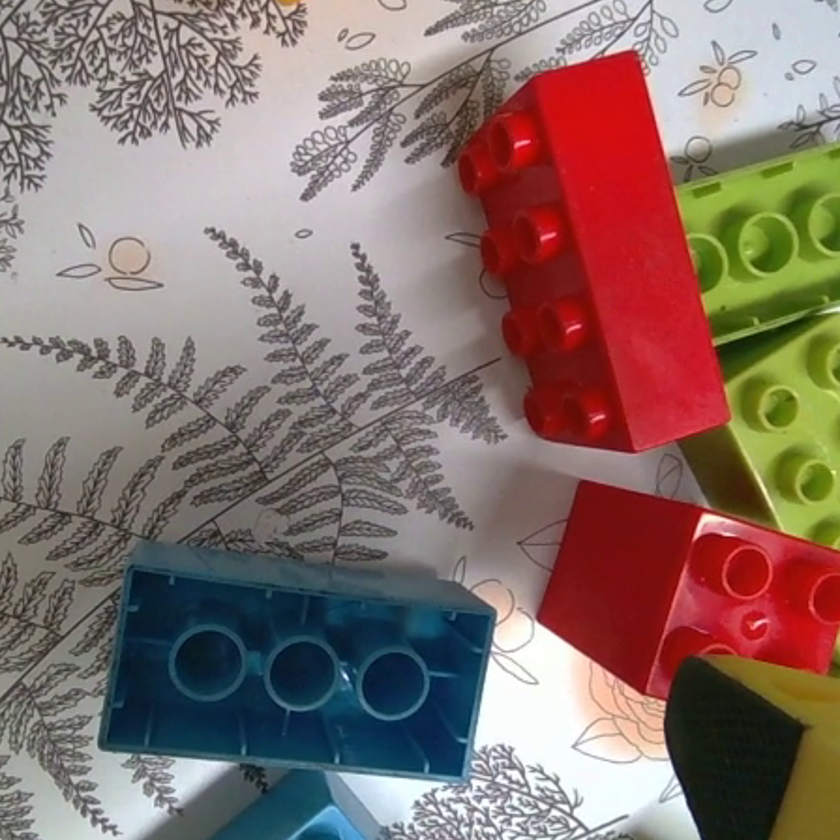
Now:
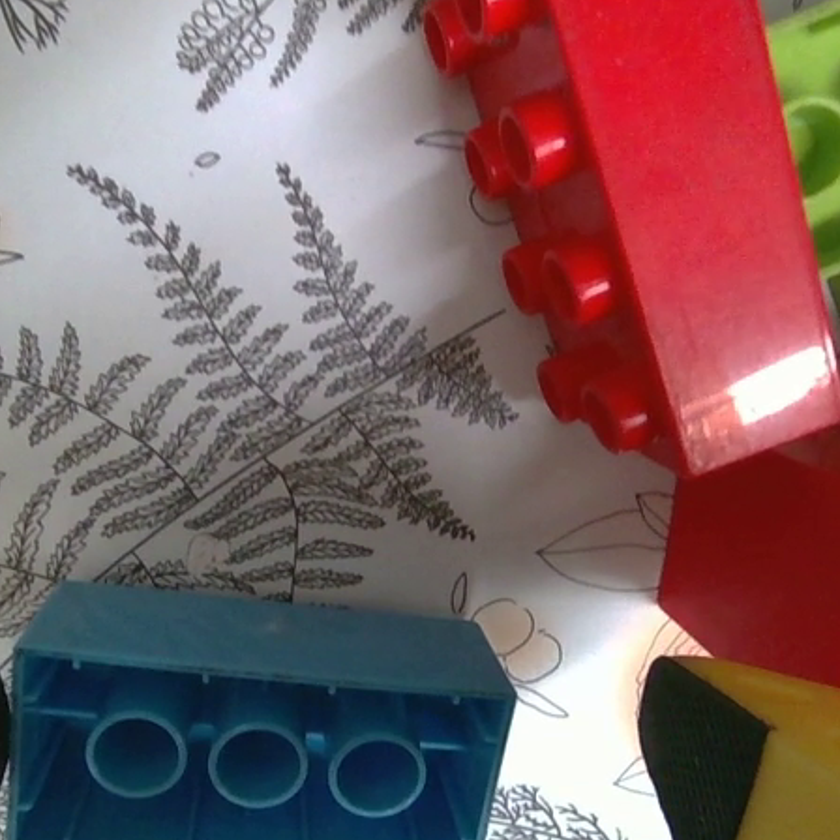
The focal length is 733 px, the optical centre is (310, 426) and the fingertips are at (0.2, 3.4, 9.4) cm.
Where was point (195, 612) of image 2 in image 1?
[260, 560]
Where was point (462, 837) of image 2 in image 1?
[455, 736]
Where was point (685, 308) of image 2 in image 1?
[631, 342]
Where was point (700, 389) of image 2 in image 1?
[641, 395]
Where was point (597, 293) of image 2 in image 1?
[576, 329]
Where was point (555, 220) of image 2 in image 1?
[546, 286]
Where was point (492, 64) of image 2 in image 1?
[503, 191]
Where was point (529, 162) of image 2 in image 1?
[535, 244]
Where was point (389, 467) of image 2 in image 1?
[413, 467]
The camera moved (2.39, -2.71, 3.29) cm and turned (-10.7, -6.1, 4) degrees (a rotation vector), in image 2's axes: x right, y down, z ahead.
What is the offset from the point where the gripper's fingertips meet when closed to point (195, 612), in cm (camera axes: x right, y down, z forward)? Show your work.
Same point in image 1: (260, 560)
Lens distortion: small
Without the rotation = (260, 560) rotated by (10.7, 6.1, -4) degrees = (343, 422)
Shift in y = 422 - 612 = -190 px
Pixels from centre = 422 - 426 = -4 px
Depth = (focal length · move down - pixels from centre · move ahead) / shift = (733 · (-2.71) - (-4) · 3.29) / (-190) = (-1986.43 - (-13.16)) / (-190) = -1973.27 / (-190) = 10.4 cm
Right of the camera = (x - centre x) · depth / focal length = (195 - 310) · 10.4 / 733 = -1.6 cm
Down from the camera = (y - centre y) · depth / focal length = (612 - 426) · 10.4 / 733 = 2.6 cm
From the fingertips = (right, down, depth) - fingertips = (-1.6, 2.6, 10.4) - (0.2, 3.4, 9.4) = (-1.8, -0.8, 1.0) cm
If I closed now, would that point be between the fingertips? maybe
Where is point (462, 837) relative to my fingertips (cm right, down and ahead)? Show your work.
Same point in image 1: (455, 736)
Lens distortion: small
Without the rotation = (455, 736) rotated by (10.7, 6.1, -4) degrees = (544, 578)
Shift in y = 578 - 837 = -259 px
Pixels from centre = 578 - 426 = 152 px
Depth = (focal length · move down - pixels from centre · move ahead) / shift = (733 · (-2.71) - 152 · 3.29) / (-259) = (-1986.43 - 500.08) / (-259) = -2486.51 / (-259) = 9.6 cm
Right of the camera = (x - centre x) · depth / focal length = (462 - 310) · 9.6 / 733 = 2.0 cm
Down from the camera = (y - centre y) · depth / focal length = (837 - 426) · 9.6 / 733 = 5.4 cm
From the fingertips = (right, down, depth) - fingertips = (2.0, 5.4, 9.6) - (0.2, 3.4, 9.4) = (1.8, 2.0, 0.2) cm
If I closed now, would that point be between the fingertips? no
